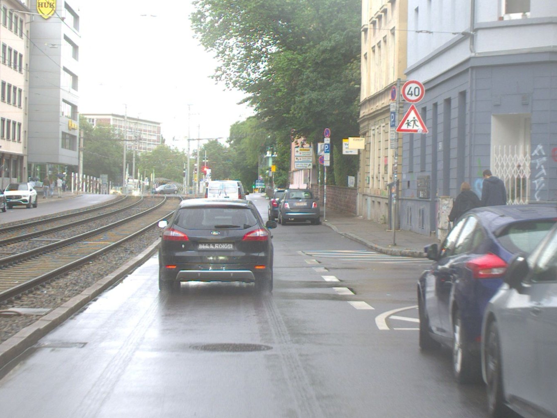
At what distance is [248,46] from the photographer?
73.5 meters

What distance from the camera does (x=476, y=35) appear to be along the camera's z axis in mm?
36644

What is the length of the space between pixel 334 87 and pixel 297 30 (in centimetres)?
884

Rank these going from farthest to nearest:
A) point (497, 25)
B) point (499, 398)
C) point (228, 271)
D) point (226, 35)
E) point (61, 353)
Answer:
1. point (226, 35)
2. point (497, 25)
3. point (228, 271)
4. point (61, 353)
5. point (499, 398)

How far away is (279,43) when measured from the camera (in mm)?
79370

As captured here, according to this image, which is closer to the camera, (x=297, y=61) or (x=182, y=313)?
(x=182, y=313)

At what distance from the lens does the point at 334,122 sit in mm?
67428

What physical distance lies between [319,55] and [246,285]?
51.4m

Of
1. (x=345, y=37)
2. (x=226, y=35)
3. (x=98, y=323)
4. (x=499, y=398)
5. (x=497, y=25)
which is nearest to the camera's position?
(x=499, y=398)

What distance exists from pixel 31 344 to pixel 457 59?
90.9 feet

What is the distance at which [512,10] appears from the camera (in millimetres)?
34392

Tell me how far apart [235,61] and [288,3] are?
4775 mm

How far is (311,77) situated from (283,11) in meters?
4.27

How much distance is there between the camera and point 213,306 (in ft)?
68.6

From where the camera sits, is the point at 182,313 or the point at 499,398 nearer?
the point at 499,398

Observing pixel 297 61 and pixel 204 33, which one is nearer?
pixel 297 61

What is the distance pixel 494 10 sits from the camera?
34.6 m

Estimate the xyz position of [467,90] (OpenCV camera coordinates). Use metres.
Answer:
(5.03, -3.13, 37.68)

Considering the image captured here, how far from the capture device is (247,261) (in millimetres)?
21082

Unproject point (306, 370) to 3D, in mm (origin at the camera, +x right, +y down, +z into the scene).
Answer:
(255, 1471, 12917)

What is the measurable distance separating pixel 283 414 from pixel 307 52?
67259mm

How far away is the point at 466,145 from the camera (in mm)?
37426

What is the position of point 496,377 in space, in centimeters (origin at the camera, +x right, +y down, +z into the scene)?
(155, 119, 1009)
